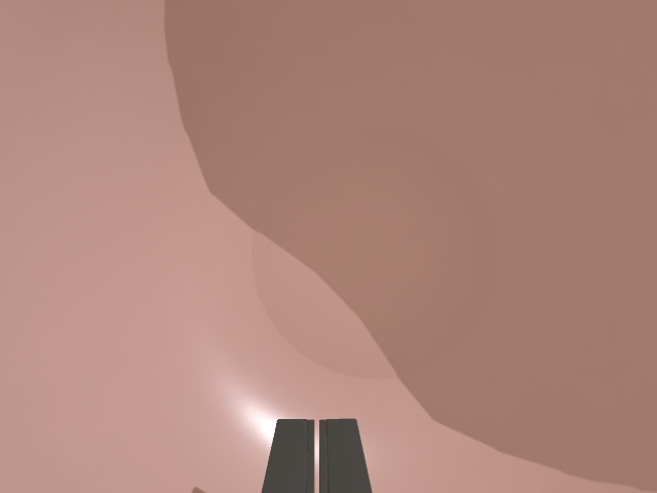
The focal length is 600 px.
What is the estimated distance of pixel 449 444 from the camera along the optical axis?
129 mm

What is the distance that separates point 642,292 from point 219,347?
0.298 feet

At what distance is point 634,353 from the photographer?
0.411ft

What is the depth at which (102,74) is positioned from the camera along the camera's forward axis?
0.100 meters

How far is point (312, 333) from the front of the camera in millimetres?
131

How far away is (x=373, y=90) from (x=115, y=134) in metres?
0.057

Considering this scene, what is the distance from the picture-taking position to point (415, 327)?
13.5 cm

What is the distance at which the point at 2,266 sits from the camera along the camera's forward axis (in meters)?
0.087

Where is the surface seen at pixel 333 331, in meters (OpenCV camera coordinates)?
(0.001, 0.019, 0.132)

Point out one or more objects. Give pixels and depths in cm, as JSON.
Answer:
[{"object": "bowl", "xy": [344, 242], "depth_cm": 13.3}]

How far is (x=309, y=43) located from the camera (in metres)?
0.125

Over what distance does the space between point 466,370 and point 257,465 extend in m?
0.052

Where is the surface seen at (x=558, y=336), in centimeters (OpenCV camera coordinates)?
(5.2, 2.0, 13.4)

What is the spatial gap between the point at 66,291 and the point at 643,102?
117 millimetres

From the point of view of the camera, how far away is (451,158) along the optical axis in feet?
0.453
